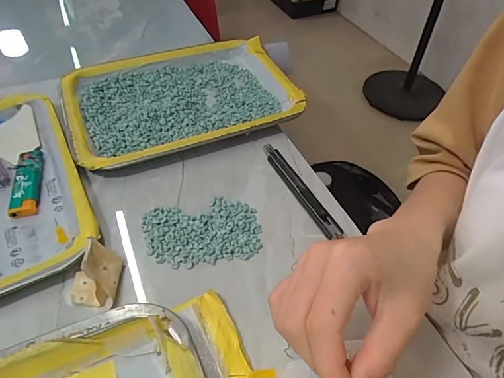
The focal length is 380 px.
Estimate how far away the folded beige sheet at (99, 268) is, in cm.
29.8
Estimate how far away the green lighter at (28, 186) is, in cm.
36.7
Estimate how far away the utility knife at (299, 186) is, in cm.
37.7
